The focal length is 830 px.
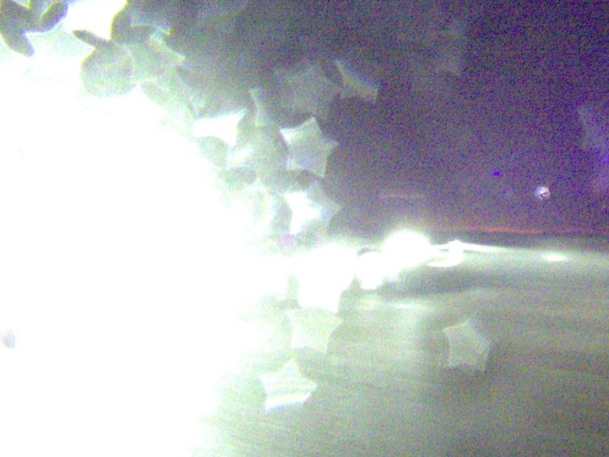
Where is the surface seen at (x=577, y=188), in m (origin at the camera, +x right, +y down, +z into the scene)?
(9.34, -1.33, 27.75)

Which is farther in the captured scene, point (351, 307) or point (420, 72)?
point (420, 72)

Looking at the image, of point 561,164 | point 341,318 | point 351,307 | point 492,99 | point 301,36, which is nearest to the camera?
point 301,36

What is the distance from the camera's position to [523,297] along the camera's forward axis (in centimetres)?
1254

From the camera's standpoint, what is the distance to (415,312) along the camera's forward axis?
11.2 meters

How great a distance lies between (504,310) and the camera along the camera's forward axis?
1113cm

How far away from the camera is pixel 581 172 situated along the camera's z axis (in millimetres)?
27689

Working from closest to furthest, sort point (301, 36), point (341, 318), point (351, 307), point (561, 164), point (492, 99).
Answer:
point (301, 36) → point (341, 318) → point (351, 307) → point (561, 164) → point (492, 99)

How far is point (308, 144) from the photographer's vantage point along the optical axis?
215 feet

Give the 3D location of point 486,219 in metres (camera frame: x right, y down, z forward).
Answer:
(6.76, -0.32, 30.20)

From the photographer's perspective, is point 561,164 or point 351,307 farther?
point 561,164

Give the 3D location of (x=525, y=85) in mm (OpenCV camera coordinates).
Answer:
(19416, -12112, 70940)

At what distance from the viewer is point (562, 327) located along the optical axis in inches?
371

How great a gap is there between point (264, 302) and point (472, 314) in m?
3.50

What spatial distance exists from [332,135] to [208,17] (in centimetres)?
6158

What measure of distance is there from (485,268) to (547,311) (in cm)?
492

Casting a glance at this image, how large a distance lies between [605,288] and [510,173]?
53.9 ft

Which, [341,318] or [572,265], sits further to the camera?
[572,265]

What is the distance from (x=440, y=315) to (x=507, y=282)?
4.52m

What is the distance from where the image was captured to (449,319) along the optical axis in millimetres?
10550

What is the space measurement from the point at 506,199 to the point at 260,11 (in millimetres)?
28333

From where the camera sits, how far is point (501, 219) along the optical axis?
29807 millimetres

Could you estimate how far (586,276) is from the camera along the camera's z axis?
571 inches
